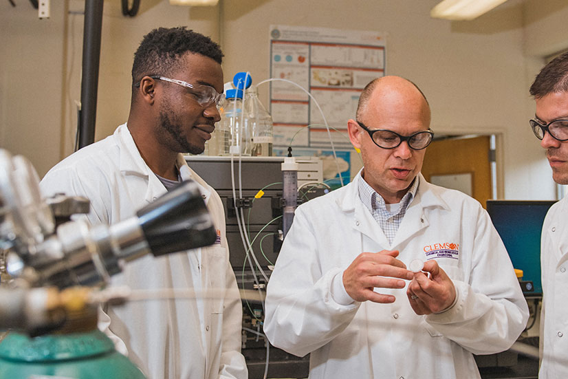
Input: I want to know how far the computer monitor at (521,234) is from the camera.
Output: 218 cm
